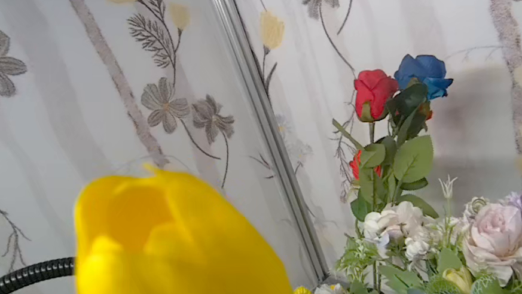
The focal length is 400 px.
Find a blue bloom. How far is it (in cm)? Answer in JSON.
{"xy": [424, 68], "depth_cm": 48.8}
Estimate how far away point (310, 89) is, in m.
0.824
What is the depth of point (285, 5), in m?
0.775
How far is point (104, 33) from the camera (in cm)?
75.1
